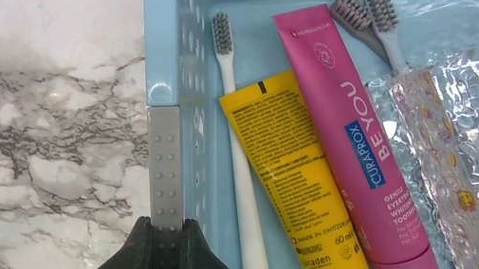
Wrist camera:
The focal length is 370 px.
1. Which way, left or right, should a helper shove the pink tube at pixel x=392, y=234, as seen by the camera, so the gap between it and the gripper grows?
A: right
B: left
A
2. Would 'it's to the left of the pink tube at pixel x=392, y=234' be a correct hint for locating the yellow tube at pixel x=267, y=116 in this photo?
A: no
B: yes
B
